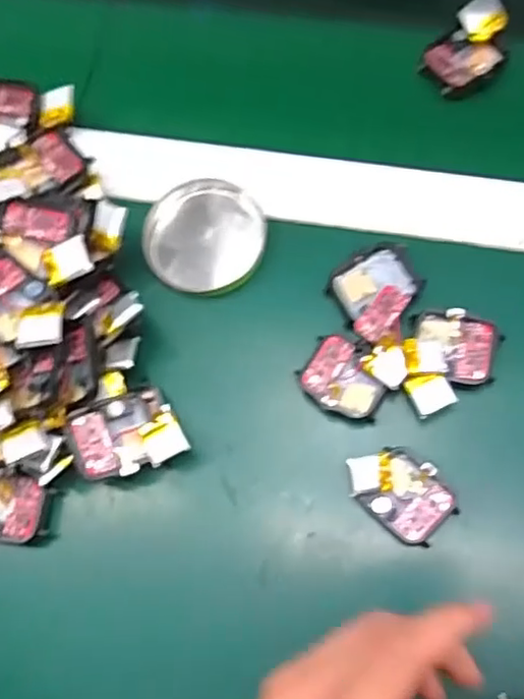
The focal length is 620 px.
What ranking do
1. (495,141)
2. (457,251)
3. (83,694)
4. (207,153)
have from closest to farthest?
1. (83,694)
2. (457,251)
3. (207,153)
4. (495,141)

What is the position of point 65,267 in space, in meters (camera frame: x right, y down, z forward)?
(-0.094, -0.036, 0.326)

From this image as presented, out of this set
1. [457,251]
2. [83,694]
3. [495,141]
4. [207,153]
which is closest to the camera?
[83,694]

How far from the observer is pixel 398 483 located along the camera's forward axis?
1.001ft

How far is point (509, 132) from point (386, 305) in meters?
0.263

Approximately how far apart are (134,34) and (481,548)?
0.393 meters

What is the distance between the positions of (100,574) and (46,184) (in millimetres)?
211

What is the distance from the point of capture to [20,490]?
33.0cm

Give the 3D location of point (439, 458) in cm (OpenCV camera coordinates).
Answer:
(9.3, 5.8, 31.3)

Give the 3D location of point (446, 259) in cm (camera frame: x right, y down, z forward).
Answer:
(10.5, -4.8, 35.7)

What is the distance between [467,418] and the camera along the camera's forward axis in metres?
0.316

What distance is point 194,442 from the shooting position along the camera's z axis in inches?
13.07

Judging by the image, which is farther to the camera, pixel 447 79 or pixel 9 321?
pixel 447 79

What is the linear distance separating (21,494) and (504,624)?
0.836 ft

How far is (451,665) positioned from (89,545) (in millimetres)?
195

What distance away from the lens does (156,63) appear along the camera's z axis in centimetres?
47.6

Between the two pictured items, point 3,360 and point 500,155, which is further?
point 500,155

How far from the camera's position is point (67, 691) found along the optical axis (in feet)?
0.976

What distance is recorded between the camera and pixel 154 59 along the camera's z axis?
474 millimetres

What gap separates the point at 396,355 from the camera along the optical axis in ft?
1.026

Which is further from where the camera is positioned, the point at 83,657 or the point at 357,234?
the point at 357,234

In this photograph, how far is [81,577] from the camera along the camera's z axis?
1.044 ft

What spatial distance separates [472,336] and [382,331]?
4.7cm
